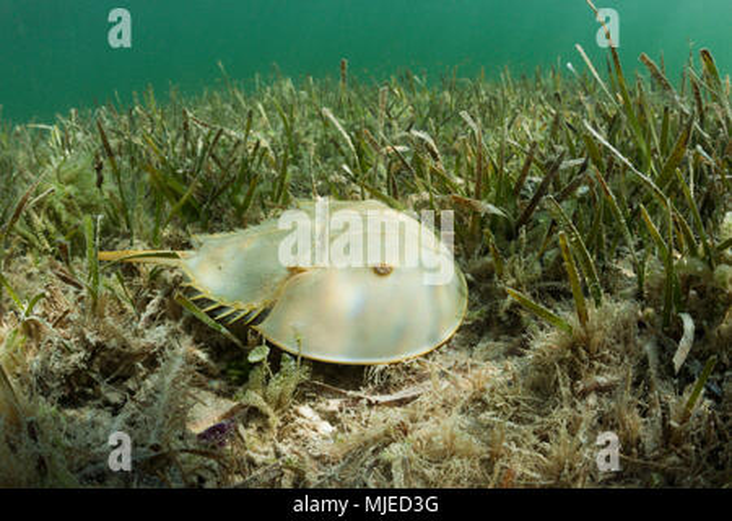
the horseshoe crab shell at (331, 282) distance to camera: 54.5 cm.
